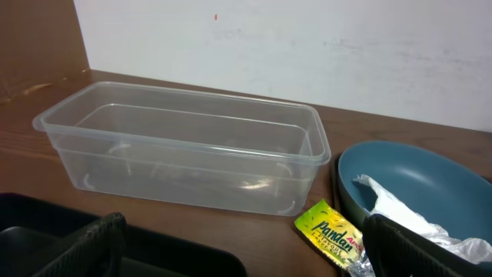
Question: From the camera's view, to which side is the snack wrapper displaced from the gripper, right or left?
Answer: Right

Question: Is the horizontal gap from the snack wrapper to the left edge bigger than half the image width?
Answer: Yes

